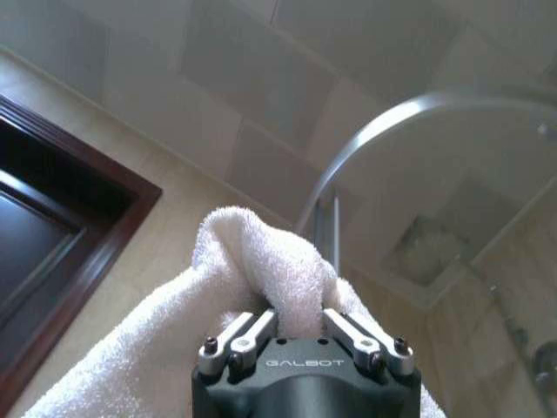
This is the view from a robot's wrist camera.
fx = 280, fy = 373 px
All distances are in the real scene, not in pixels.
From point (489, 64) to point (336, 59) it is 55.0 cm.
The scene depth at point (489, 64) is 101.7 cm.
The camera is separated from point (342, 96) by 116.1 cm.
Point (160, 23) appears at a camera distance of 118.5 cm.
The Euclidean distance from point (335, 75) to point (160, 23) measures 74.6 cm.
